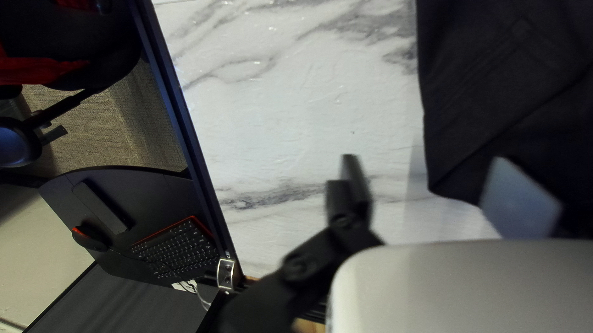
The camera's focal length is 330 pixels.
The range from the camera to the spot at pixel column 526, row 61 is 156 mm.
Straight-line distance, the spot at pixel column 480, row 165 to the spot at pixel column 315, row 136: 100 mm.
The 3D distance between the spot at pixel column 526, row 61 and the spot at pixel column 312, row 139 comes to 125 mm.
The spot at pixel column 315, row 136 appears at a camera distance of 228 mm.
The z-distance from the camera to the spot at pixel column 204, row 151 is 268 mm.
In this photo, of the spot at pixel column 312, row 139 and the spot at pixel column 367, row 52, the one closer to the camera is the spot at pixel column 367, row 52.
